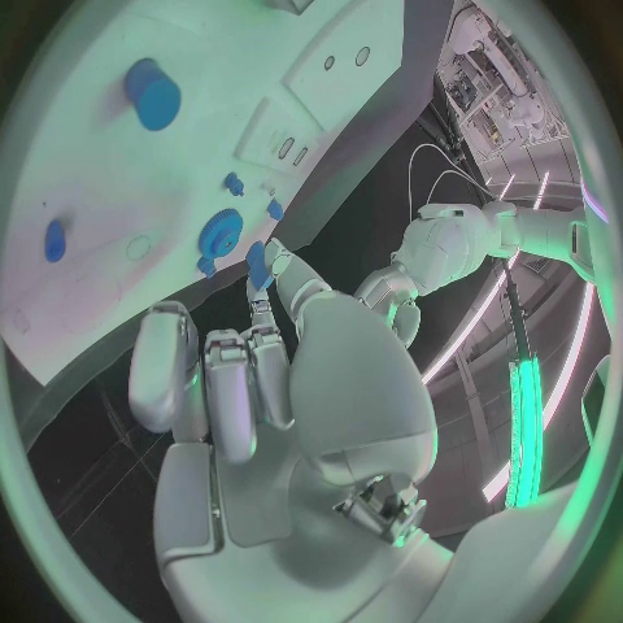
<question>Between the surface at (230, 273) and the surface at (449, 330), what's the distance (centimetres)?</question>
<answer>About 137.7 centimetres apart.</answer>
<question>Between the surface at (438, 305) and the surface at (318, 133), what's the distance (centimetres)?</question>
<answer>About 116.8 centimetres apart.</answer>
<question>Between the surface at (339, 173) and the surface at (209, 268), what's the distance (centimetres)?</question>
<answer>About 32.3 centimetres apart.</answer>
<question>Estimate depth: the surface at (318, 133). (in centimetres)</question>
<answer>That's 18.1 centimetres.</answer>
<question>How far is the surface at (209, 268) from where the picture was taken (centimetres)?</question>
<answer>21.0 centimetres, roughly.</answer>
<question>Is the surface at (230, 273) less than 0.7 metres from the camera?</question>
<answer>yes</answer>
